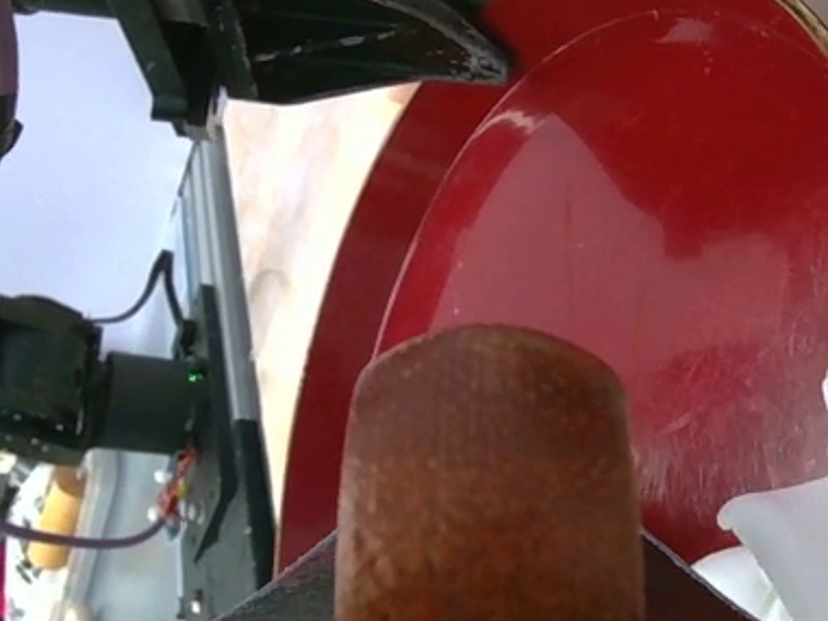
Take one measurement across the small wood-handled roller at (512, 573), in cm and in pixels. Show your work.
Real span ≈ 2.1 cm
Edges: (337, 573), (640, 573)
Span in the image = 640 - 337 = 303 px
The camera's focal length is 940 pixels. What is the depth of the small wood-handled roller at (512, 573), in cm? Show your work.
Distance = focal length * real span / span in the image = 940 * 2.1 / 303 = 6.5 cm
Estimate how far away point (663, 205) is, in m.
0.231
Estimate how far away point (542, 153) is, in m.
0.287
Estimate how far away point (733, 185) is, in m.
0.210
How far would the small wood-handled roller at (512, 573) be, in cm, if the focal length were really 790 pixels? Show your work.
Distance = focal length * real span / span in the image = 790 * 2.1 / 303 = 5.5 cm
